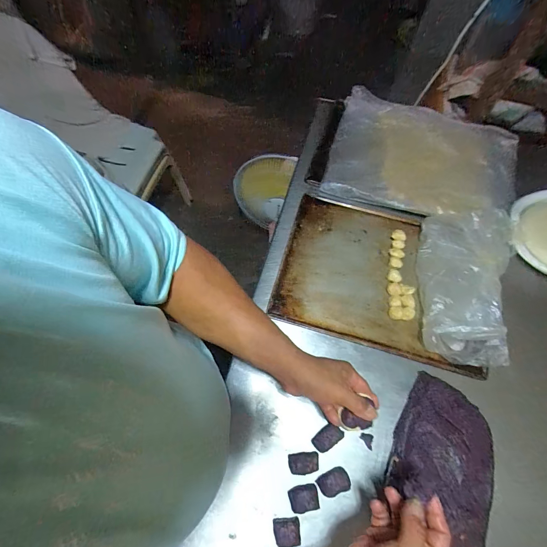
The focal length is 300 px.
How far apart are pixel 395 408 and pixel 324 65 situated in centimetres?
88.2

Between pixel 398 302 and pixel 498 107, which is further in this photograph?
pixel 498 107

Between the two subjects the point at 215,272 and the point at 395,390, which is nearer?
the point at 215,272

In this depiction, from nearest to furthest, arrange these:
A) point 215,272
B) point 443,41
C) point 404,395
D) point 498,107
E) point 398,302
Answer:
point 215,272, point 404,395, point 398,302, point 443,41, point 498,107

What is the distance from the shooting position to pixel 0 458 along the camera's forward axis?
0.480ft

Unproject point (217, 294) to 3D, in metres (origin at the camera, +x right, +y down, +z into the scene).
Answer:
(-0.070, 0.026, 0.386)

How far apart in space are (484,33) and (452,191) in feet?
2.64

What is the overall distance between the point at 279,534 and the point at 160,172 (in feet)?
4.34

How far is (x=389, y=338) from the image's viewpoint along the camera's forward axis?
61.3cm

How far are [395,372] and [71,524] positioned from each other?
55.0 centimetres

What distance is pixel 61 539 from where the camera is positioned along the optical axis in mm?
172

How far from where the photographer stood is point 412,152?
744 mm

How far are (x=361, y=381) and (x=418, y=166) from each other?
1.815ft

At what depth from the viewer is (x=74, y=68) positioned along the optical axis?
1.09 m

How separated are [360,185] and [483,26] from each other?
897mm

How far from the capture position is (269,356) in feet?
1.32

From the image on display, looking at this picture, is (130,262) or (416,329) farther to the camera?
(416,329)

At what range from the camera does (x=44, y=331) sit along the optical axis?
0.17 metres

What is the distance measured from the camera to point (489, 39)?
109.9cm

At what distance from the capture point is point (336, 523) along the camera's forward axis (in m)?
0.49

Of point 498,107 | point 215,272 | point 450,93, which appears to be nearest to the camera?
point 215,272

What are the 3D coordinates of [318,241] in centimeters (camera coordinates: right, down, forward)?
(10.6, -7.4, 71.2)

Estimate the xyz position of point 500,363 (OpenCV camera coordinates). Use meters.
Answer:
(0.449, 0.178, 0.595)
